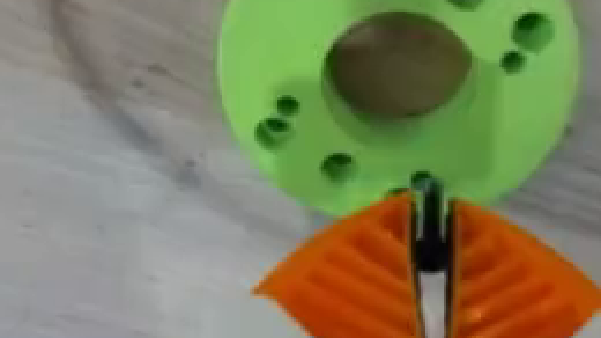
Q: Estimate the extra distance from the camera to the green disc at (x=292, y=35) compared with point (x=398, y=260).
A: 27 mm.
Q: From the camera's point of view, which is nearer: point (x=172, y=318) or point (x=451, y=42)?
A: Point (x=451, y=42).
Q: Looking at this photo, is point (x=590, y=45) farther from the camera than point (x=119, y=158)? True or false?
A: False.
Q: Camera-to-point (x=84, y=10) range?
A: 227 mm.
Q: Let me know the depth of point (x=488, y=153).
A: 213 mm.
